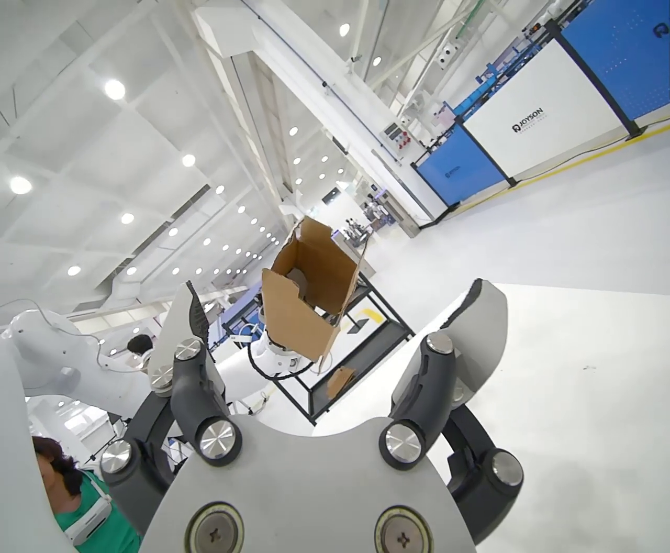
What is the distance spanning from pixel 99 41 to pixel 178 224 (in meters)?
3.12

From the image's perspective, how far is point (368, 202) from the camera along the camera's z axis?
5225 mm

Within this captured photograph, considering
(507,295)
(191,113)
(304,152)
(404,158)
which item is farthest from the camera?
(304,152)

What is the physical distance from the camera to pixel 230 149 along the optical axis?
433.2cm

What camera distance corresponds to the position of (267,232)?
19.531 ft

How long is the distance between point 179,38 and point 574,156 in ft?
14.26

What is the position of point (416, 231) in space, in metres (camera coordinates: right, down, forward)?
(1.770, -0.769, 4.593)

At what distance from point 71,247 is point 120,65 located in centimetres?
259.0

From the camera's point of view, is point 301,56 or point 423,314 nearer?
point 423,314

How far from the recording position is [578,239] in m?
1.44

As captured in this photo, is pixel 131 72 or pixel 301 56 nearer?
pixel 131 72

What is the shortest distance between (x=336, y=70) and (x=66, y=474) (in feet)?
13.03

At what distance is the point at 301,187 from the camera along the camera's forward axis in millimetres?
5430

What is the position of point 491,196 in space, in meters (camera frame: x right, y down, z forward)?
(2.461, -1.100, 3.453)

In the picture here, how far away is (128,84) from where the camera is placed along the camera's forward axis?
2.50 meters

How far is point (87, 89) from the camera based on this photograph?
2248 millimetres

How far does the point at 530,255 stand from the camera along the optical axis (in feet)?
5.55

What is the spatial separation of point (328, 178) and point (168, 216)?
3.23 meters

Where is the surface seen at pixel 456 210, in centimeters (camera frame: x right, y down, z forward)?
(232.2, -106.0, 416.0)

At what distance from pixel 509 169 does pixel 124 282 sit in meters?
6.70

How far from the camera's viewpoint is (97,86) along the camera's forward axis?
7.554ft

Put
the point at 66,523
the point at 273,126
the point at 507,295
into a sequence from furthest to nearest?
the point at 273,126, the point at 66,523, the point at 507,295

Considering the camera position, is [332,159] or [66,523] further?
[332,159]
